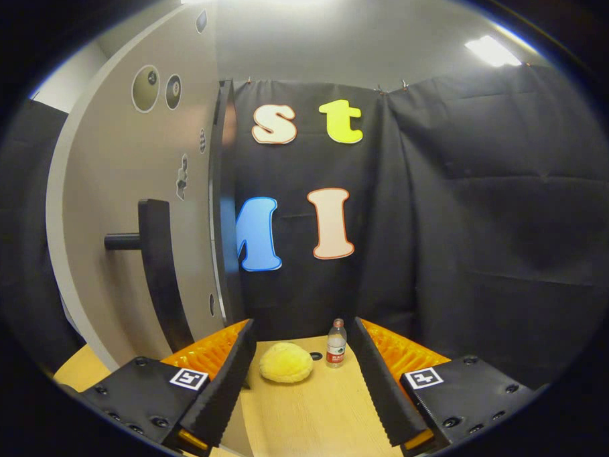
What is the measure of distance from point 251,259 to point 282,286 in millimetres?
183

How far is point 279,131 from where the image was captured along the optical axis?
2.885 ft

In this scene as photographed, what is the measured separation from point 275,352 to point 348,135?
102.1cm

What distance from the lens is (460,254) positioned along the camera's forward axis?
66.3 centimetres

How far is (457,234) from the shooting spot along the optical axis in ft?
2.229

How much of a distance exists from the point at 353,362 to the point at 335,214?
2.147 feet

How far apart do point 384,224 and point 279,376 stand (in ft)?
2.508

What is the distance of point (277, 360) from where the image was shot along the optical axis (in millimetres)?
524

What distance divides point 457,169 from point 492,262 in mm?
414

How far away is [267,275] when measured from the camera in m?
0.878

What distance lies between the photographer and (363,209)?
0.917 metres

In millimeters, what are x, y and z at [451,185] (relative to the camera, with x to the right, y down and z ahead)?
(562, -197, 696)

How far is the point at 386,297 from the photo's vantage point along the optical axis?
869 mm

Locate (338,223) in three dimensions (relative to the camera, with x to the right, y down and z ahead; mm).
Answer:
(142, -25, 908)

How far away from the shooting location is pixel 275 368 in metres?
0.503

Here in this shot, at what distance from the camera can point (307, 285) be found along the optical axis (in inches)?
35.52

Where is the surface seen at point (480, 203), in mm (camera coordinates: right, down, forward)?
(621, -111, 593)

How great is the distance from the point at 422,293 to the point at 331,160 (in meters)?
0.752
